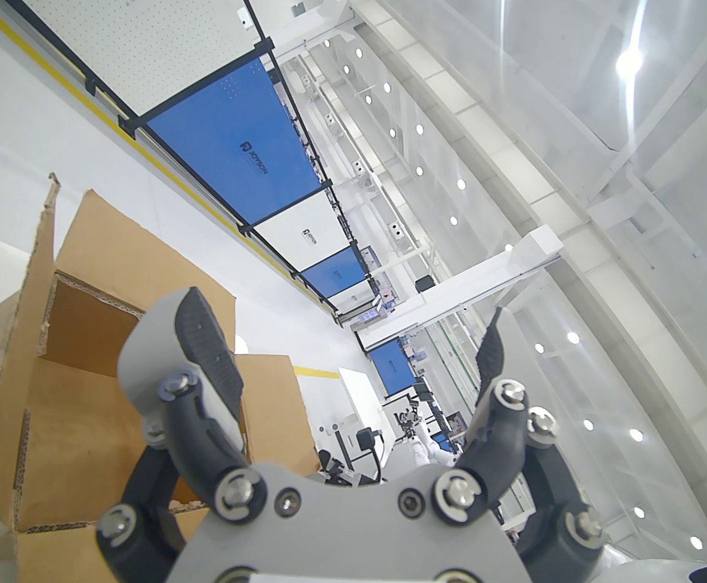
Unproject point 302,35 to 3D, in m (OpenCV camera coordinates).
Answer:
(-1.212, -6.013, 6.698)

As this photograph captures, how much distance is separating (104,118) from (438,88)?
635.0 centimetres

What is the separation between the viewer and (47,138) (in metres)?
1.267

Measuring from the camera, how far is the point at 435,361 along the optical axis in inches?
298.15

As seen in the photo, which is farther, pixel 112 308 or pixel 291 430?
pixel 291 430

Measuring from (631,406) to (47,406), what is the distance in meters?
7.412

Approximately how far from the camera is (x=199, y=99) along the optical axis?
2.041 metres

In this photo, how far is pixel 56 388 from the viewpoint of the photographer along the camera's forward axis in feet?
1.176

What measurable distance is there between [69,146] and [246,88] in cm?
123.2

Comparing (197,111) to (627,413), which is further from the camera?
(627,413)

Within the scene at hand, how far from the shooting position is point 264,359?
57.9 cm

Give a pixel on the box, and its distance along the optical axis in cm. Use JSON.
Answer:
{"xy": [90, 365], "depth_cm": 40.5}

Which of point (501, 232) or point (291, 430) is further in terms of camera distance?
point (501, 232)

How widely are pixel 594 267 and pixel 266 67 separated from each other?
5560 mm

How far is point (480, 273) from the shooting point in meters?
6.240

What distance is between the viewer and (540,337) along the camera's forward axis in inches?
254.93

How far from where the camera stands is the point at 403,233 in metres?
7.850

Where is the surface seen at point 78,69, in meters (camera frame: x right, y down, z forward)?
(-1.726, -1.392, 1.671)
